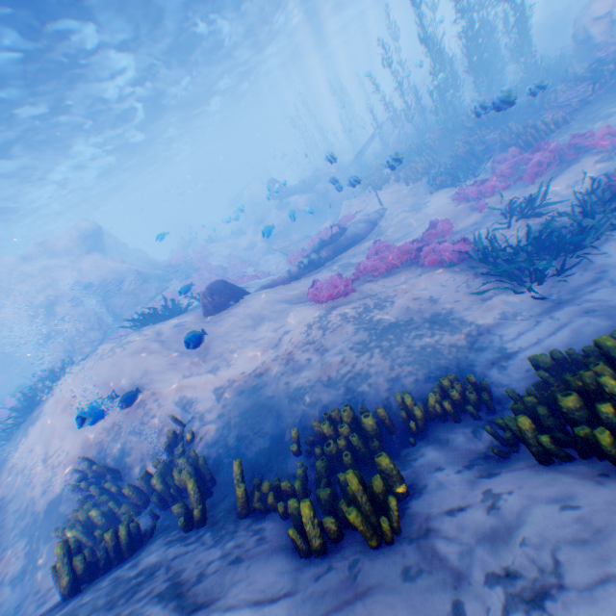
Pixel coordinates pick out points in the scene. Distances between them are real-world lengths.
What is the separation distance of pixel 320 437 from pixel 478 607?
131 inches

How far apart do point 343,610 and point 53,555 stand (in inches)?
274

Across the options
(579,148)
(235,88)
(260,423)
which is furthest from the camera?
(235,88)

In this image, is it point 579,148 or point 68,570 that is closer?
point 68,570

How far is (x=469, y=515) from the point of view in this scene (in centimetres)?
278

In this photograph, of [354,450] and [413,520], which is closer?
[413,520]

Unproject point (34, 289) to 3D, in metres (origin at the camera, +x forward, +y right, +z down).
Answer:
(21.23, -18.88, -1.29)

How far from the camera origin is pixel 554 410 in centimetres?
342

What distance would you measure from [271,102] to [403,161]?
52851 millimetres

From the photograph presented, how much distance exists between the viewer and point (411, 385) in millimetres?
5773

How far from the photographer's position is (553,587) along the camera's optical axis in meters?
1.81

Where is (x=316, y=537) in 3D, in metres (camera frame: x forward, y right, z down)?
(3.08, 0.08, 2.30)

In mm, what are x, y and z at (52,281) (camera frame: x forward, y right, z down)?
(21453, -17799, -1844)

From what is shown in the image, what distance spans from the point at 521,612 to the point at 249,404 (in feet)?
18.6

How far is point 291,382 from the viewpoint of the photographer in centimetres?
690

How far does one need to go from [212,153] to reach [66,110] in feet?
207

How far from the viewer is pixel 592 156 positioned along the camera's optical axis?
870 centimetres

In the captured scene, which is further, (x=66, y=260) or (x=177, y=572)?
(x=66, y=260)

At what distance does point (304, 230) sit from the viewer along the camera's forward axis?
94.9ft

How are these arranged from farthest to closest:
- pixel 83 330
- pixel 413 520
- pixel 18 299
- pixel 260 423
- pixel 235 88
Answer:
pixel 235 88
pixel 18 299
pixel 83 330
pixel 260 423
pixel 413 520

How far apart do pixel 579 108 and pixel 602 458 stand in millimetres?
14041

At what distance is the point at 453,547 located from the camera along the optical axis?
8.34 ft

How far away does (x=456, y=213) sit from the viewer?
37.4 feet
